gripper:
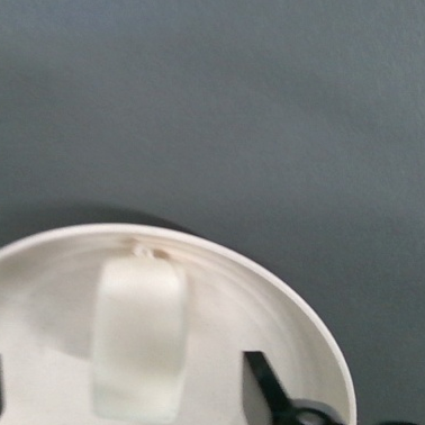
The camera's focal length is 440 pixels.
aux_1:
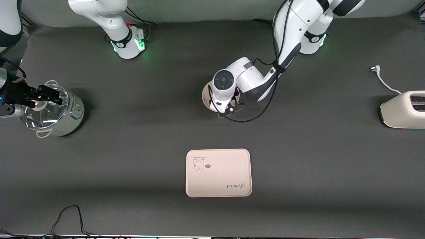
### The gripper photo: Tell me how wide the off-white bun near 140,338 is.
Around 4.0 centimetres

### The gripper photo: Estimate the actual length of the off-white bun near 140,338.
Around 7.5 centimetres

